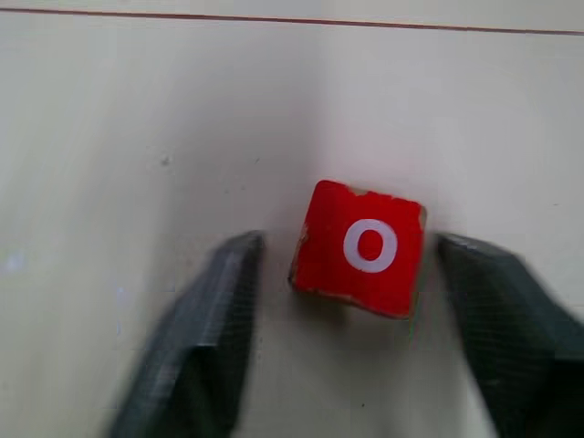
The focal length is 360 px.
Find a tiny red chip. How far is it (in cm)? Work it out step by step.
Position in the image: (358, 255)
Edges: (302, 231), (419, 263)
Apparent size = √((419 − 302)² + (263 − 231)²) = 121 px
Real size ≈ 3.1 cm
Depth = focal length × real size / apparent size = 360 × 3.1 / 121 = 9.2 cm
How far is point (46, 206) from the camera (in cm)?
11.2
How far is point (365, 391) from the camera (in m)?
0.092
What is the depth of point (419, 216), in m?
0.097
